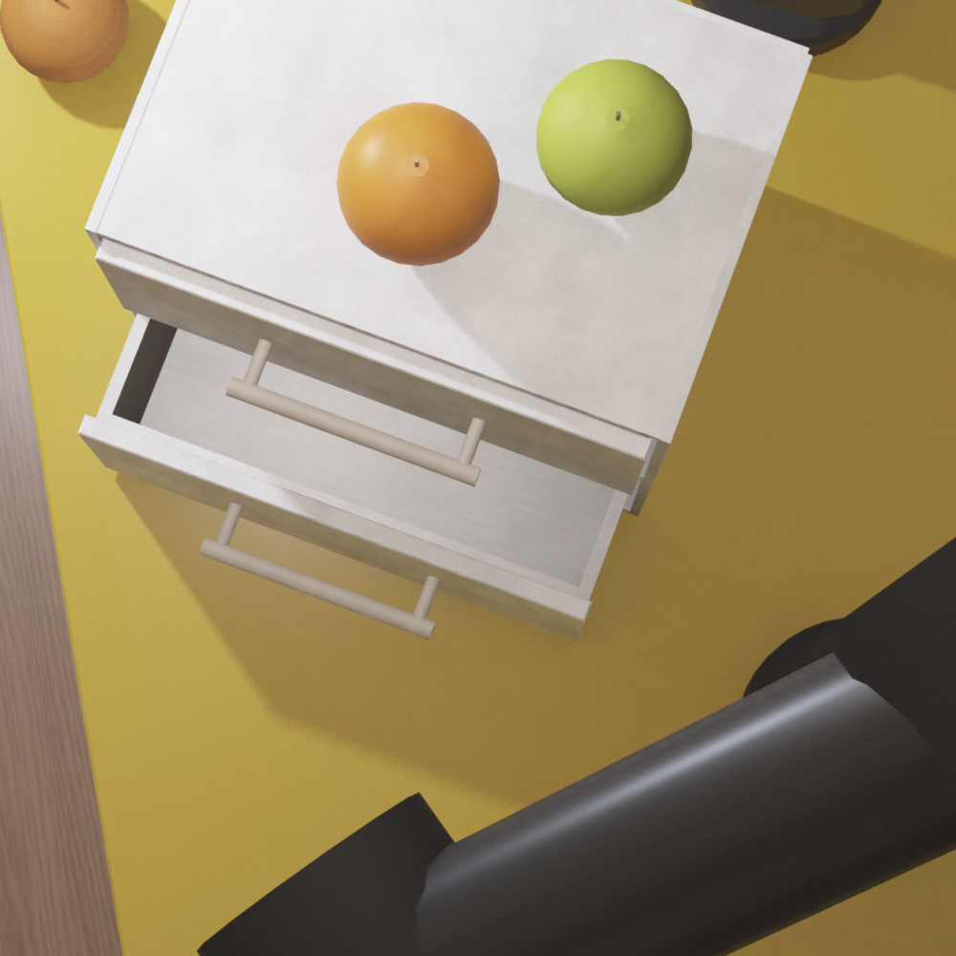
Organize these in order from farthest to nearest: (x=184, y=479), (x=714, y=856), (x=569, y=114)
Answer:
(x=184, y=479) > (x=569, y=114) > (x=714, y=856)

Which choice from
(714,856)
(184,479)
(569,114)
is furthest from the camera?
(184,479)

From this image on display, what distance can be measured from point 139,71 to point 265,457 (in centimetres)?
26.2

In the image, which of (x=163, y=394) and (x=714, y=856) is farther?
(x=163, y=394)

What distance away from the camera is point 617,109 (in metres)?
1.453

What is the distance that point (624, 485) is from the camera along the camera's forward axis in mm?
1613

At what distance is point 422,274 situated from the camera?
151.7 cm

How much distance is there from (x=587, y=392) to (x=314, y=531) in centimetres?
25.7

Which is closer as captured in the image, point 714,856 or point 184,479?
point 714,856

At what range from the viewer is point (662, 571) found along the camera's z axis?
1.783m

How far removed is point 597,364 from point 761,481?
310 millimetres

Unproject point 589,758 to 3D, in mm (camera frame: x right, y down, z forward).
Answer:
(68, 171, 1766)

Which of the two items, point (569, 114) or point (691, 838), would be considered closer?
point (691, 838)

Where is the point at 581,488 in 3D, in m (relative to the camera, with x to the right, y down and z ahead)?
(0.064, 0.007, 1.781)

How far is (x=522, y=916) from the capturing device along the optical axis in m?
1.083

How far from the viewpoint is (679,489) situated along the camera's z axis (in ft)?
5.874

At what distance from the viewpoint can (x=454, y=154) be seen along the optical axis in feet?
4.759

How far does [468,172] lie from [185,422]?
39.6 cm

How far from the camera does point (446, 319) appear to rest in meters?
1.513

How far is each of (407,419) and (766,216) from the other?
0.260 m

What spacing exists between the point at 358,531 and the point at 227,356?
0.201 m

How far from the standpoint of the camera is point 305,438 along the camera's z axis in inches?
70.29

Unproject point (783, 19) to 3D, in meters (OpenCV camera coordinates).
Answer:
(0.190, -0.285, 1.798)
